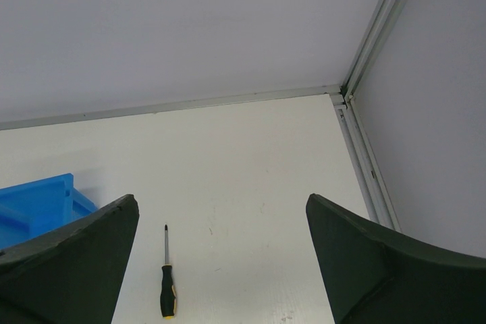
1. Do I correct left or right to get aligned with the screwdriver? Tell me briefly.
Hmm, left.
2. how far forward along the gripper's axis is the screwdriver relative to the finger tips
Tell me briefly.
About 0.051 m.
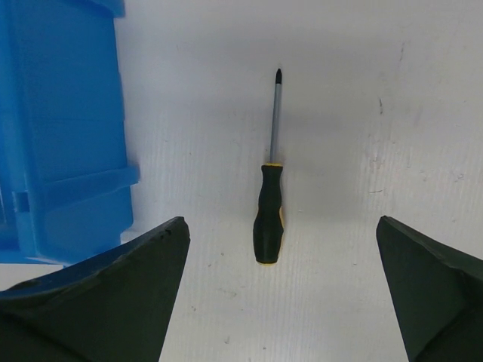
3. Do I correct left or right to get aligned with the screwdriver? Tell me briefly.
Hmm, left.
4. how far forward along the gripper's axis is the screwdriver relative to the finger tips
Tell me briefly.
About 0.062 m.
